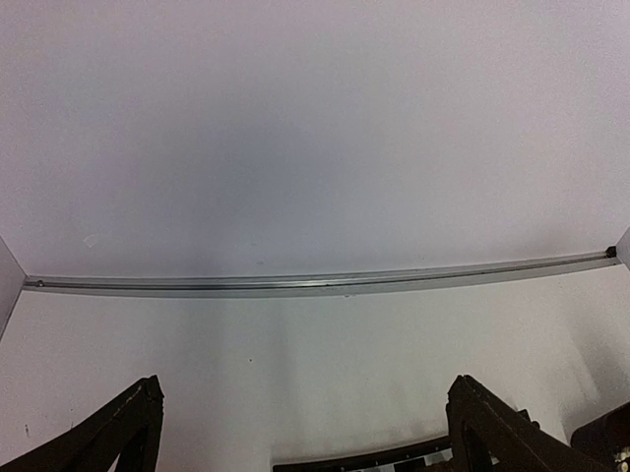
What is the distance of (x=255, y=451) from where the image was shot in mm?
270

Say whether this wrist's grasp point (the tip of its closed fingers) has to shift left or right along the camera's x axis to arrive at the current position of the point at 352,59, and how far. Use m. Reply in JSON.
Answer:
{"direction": "right", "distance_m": 0.041}

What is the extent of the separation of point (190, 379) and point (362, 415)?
0.606 feet

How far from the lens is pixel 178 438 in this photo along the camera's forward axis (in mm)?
271

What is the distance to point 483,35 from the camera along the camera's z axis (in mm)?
251

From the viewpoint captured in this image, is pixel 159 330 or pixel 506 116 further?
pixel 159 330

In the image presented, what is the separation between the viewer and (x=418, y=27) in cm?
24.7

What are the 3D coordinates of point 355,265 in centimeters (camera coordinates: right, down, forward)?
(6.8, 4.7, 45.5)

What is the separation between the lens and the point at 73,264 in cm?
40.0

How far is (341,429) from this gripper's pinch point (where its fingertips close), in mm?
249

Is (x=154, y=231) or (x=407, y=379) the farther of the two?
(x=154, y=231)

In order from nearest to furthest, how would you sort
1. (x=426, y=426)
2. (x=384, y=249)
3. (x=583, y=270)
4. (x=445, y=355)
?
(x=426, y=426), (x=445, y=355), (x=384, y=249), (x=583, y=270)

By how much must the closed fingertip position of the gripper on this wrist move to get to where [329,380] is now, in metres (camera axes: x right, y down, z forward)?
(0.025, 0.107, 0.240)

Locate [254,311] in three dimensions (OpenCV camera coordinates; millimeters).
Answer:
(-62, 97, 391)

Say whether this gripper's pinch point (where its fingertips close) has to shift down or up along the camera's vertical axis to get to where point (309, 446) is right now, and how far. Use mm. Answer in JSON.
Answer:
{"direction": "down", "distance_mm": 156}

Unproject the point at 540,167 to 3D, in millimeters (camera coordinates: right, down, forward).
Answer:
(313, -84, 367)

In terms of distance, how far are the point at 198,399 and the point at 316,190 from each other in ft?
0.843

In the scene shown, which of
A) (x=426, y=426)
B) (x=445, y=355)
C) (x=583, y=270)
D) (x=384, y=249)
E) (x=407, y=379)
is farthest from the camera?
(x=583, y=270)

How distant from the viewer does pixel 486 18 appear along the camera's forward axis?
23.8cm

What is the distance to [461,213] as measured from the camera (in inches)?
16.12

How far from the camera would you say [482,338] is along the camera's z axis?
0.373m

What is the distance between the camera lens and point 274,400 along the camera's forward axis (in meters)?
0.311

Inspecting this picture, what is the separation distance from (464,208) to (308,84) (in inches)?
10.22

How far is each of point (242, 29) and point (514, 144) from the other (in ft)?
1.062

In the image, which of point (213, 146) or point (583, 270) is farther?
point (583, 270)

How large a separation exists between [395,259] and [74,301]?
1.472 feet

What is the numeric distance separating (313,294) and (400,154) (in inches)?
7.91
